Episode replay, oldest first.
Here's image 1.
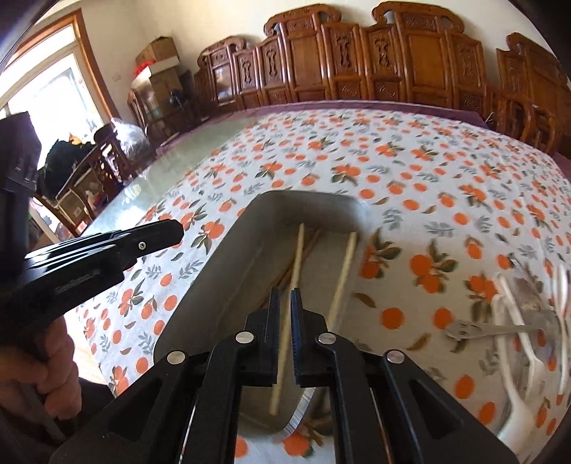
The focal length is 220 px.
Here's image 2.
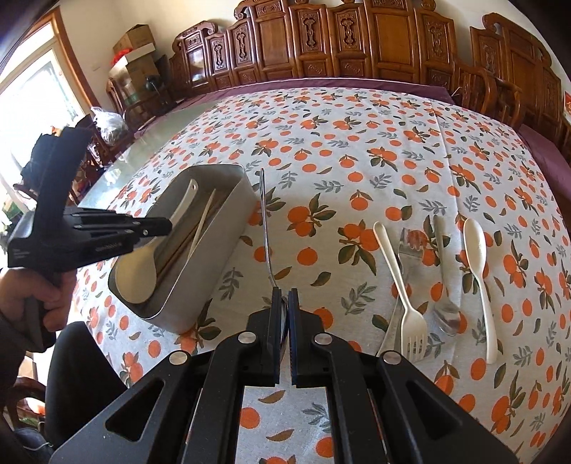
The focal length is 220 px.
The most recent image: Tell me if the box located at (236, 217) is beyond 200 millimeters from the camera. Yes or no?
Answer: yes
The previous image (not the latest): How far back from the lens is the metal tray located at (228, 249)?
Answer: 209 millimeters
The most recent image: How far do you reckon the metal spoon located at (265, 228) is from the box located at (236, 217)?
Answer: 37 millimeters
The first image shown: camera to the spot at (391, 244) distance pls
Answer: 215 millimeters
